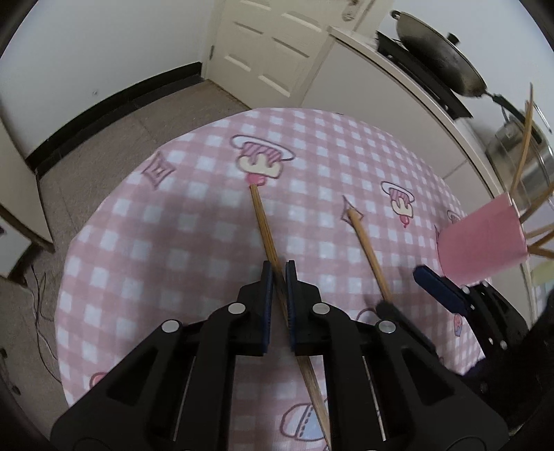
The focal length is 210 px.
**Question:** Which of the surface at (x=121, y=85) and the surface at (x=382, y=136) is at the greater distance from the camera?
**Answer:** the surface at (x=121, y=85)

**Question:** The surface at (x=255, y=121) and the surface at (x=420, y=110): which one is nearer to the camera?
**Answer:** the surface at (x=255, y=121)

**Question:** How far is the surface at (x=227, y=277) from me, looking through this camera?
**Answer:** 118 mm

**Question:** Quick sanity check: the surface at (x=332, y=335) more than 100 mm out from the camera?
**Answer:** no

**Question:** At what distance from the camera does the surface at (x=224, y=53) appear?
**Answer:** 1061 mm

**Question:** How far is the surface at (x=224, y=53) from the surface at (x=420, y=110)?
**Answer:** 1275 mm

